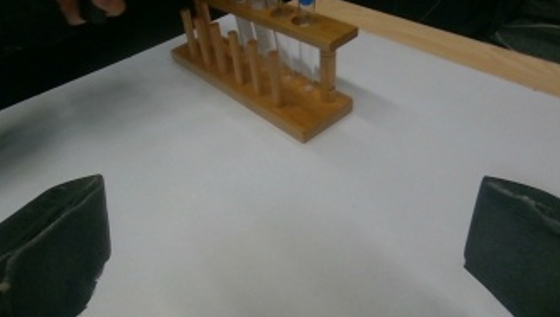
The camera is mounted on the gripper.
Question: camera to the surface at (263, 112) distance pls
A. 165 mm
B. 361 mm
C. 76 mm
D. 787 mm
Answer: B.

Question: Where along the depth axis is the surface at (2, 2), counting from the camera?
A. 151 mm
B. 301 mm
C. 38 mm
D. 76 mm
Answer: B.

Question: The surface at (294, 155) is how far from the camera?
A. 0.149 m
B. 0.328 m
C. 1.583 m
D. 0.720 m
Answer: B.

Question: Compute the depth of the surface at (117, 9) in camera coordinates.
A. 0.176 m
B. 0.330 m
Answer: B.

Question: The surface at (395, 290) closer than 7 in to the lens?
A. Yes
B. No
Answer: B.

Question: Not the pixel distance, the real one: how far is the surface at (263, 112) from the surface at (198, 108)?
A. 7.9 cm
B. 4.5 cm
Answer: A.

